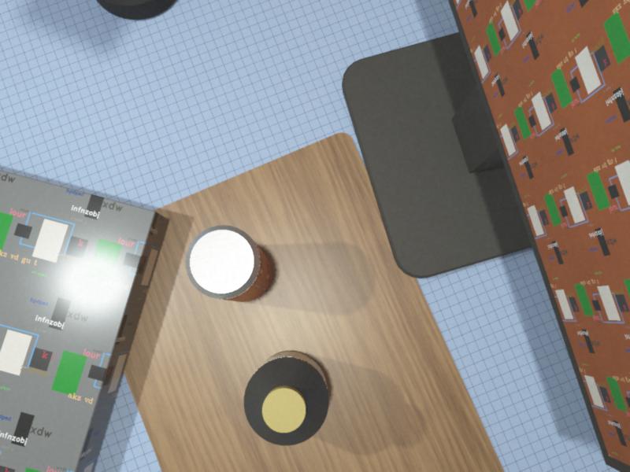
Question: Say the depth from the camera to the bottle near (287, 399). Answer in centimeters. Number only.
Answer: 40.6

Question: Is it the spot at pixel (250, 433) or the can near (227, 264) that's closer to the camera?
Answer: can near (227, 264)

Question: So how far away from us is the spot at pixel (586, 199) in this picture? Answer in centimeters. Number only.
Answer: 33.5

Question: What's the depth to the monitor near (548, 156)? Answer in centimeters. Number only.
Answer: 36.6

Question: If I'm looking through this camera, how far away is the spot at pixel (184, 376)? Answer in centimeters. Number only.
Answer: 53.5

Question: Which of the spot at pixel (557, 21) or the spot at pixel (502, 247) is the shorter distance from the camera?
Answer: spot at pixel (557, 21)

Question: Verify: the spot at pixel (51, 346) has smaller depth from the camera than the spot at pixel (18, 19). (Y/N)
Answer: Y.

